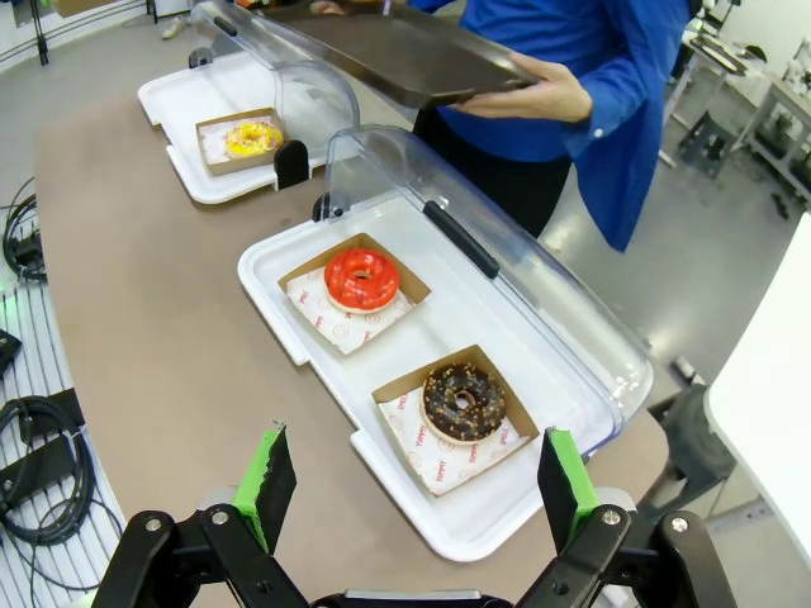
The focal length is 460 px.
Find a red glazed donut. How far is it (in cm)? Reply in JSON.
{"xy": [361, 278], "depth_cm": 55.5}
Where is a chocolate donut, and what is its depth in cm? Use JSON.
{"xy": [458, 423], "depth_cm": 46.7}
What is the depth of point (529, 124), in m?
0.711
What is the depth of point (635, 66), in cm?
50.6
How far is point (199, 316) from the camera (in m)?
0.525
